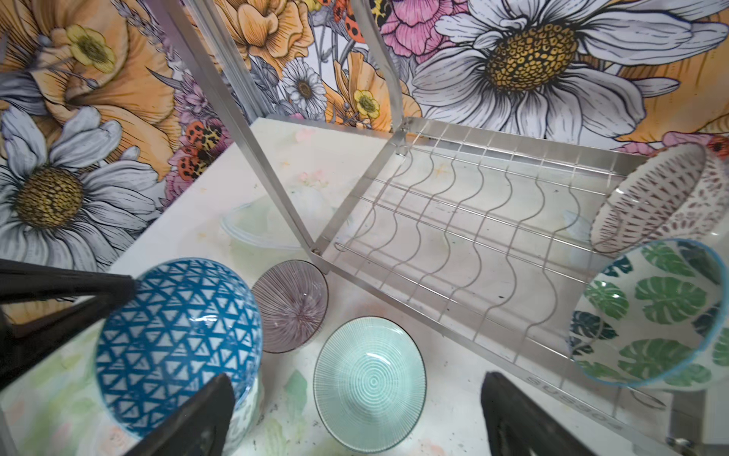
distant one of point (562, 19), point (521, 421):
Point (562, 19).
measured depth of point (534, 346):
28.4 centimeters.
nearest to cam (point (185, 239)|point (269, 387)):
Point (269, 387).
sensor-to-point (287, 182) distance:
52.9 centimeters.
